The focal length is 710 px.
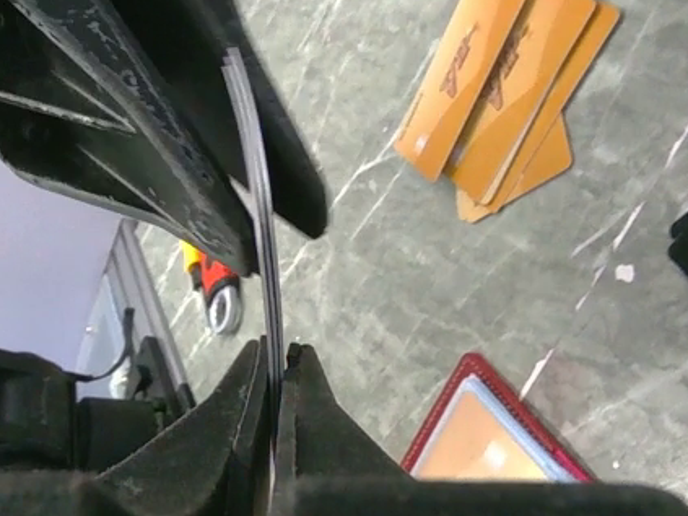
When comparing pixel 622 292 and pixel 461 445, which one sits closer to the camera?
pixel 622 292

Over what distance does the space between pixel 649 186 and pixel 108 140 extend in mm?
168

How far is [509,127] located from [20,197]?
56.5 centimetres

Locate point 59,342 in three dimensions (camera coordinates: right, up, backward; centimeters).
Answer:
(-32.8, -9.7, -79.4)

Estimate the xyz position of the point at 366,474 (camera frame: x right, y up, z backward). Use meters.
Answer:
(0.002, -0.024, -0.079)

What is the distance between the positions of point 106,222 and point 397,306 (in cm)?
50.8

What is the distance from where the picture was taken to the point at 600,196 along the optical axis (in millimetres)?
247

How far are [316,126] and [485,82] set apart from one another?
6.01 inches

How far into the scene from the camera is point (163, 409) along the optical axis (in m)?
0.523

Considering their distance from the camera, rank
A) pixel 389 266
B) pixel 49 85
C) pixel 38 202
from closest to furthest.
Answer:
pixel 49 85, pixel 389 266, pixel 38 202

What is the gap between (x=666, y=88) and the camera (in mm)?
233

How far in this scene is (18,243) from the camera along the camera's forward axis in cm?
71.6

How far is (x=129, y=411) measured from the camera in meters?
0.509

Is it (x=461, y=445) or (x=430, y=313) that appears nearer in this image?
(x=461, y=445)

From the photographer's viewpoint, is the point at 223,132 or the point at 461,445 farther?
the point at 461,445

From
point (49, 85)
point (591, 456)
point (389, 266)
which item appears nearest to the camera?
point (49, 85)

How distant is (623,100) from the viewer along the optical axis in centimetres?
24.6

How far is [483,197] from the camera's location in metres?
0.288

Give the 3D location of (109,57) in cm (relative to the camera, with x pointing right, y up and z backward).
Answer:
(-4.5, 3.8, -13.2)

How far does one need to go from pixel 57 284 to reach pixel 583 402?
0.653 meters

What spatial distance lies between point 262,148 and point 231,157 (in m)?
0.015

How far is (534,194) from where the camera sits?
10.69 inches

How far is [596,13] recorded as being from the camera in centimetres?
26.0
